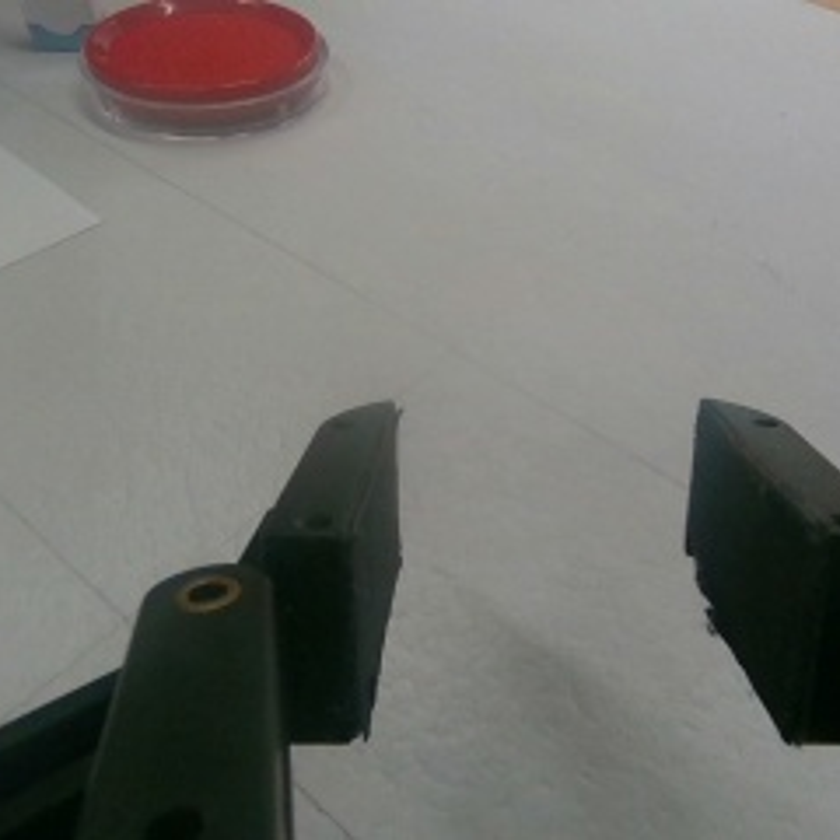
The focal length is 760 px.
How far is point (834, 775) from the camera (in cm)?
12.4
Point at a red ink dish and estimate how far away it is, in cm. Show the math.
Pixel: (204, 68)
Opposite edges: (85, 68), (320, 68)
Apparent span = 320 - 85 = 235 px
Real span ≈ 7.2 cm
Distance from the camera = focal length * real span / apparent span = 760 * 7.2 / 235 = 23.3 cm
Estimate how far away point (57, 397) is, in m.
0.166
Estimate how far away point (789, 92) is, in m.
0.290
